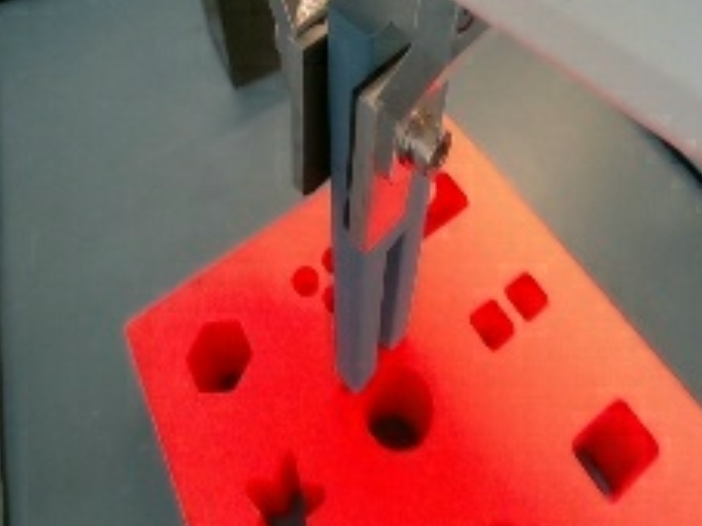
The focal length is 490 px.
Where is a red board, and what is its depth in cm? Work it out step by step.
Location: (521, 490)
Endpoints: (186, 525), (660, 364)
Apparent span = sqrt((660 - 186)^2 + (525 - 364)^2) = 501 px
Physical span ≈ 23.9 cm
Depth = focal length * physical span / apparent span = 490 * 23.9 / 501 = 23.4 cm
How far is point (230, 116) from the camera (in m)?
0.413
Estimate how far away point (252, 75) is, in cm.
42.6
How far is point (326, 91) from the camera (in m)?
0.129
